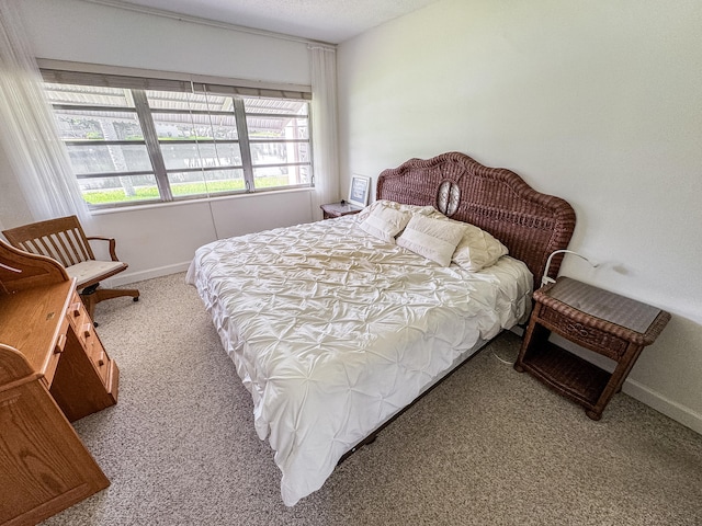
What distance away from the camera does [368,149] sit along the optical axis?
135 inches

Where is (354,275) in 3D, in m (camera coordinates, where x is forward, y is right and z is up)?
(1.88, 0.03, -0.08)

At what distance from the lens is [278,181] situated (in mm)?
3828

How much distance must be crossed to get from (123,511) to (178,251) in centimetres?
260

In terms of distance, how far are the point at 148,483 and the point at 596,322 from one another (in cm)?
234

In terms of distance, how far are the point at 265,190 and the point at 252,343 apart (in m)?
2.86

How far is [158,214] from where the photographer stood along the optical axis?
306 centimetres

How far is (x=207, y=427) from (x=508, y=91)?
291 centimetres

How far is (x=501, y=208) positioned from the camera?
86.0 inches

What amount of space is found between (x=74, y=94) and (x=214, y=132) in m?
1.16

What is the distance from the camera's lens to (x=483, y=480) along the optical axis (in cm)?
133

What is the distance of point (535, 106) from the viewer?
1.89 meters

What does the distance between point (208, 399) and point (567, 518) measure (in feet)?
6.20

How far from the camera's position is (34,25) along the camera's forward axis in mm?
2201

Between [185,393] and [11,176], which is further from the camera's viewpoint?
[11,176]

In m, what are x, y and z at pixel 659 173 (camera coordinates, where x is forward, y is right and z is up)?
(1.48, 1.62, 0.47)

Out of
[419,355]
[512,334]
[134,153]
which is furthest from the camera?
[134,153]

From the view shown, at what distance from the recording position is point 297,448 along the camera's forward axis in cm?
104

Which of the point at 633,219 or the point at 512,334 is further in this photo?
the point at 512,334

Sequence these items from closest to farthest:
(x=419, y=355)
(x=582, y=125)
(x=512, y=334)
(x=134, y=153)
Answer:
(x=419, y=355), (x=582, y=125), (x=512, y=334), (x=134, y=153)

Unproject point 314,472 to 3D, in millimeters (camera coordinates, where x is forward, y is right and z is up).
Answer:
(1068, -139, -797)

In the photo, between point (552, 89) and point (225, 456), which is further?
point (552, 89)

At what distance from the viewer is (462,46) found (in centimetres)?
219
